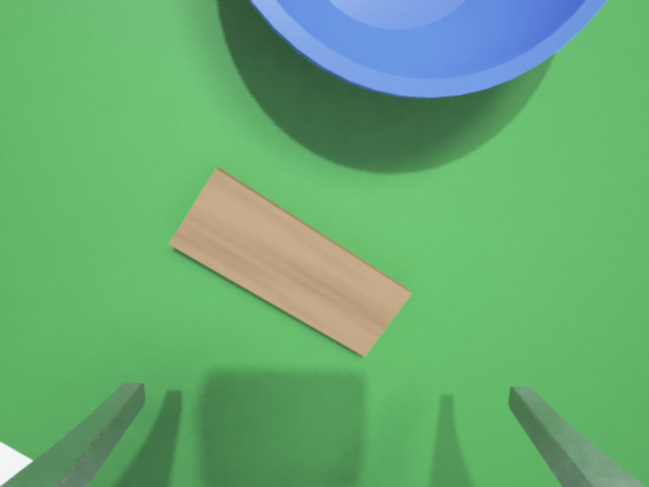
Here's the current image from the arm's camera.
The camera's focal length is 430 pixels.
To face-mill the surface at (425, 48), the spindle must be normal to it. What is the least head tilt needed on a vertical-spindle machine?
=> approximately 46 degrees
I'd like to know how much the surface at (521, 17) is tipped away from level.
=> approximately 60 degrees
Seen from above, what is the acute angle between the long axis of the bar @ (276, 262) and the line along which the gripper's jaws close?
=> approximately 34 degrees
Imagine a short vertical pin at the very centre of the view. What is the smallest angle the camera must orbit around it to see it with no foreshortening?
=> approximately 74 degrees
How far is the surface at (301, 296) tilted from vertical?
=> approximately 90 degrees
